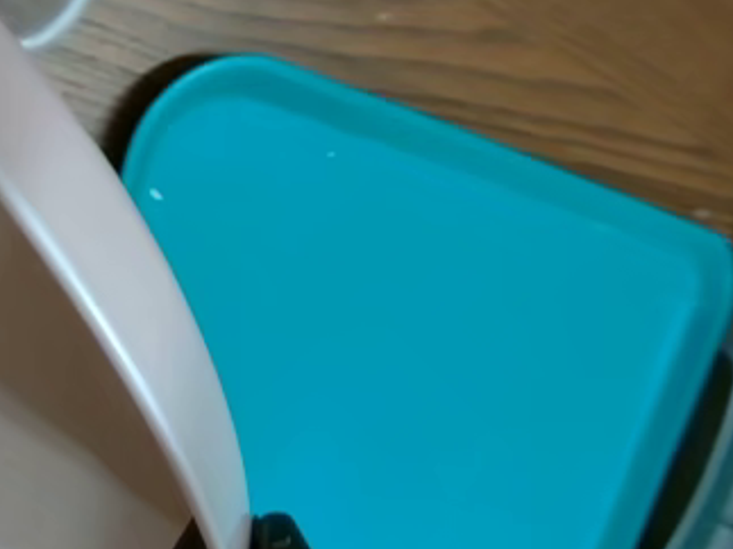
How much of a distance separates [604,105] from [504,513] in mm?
236

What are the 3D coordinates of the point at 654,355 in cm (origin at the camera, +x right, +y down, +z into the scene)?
(17.7, 5.1, 49.7)

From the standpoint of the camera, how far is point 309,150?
301mm

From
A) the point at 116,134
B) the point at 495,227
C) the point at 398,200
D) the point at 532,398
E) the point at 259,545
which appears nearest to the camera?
the point at 259,545

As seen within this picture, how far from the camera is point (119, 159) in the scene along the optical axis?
10.11 inches

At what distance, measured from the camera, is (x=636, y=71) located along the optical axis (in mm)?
413

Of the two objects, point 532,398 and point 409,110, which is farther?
point 532,398

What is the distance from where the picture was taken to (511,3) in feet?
1.14

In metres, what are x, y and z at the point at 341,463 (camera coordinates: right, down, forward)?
(-0.013, 0.092, 0.361)

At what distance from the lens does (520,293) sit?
0.40 metres

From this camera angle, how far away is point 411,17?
12.50 inches

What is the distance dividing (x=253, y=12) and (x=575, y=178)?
0.612ft

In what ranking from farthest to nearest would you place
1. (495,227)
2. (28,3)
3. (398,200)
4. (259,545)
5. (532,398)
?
(532,398) → (495,227) → (398,200) → (28,3) → (259,545)

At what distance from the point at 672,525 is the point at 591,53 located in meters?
0.32

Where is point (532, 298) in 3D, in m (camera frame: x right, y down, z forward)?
(0.085, 0.013, 0.411)

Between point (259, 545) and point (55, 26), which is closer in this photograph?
point (259, 545)

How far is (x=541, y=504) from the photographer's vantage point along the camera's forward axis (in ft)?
1.54

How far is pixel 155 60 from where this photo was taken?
0.26 metres

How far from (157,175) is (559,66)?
0.21m

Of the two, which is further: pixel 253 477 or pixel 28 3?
pixel 253 477

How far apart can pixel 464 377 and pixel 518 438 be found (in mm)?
68

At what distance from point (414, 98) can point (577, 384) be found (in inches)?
8.45

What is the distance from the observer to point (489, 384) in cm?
40.9
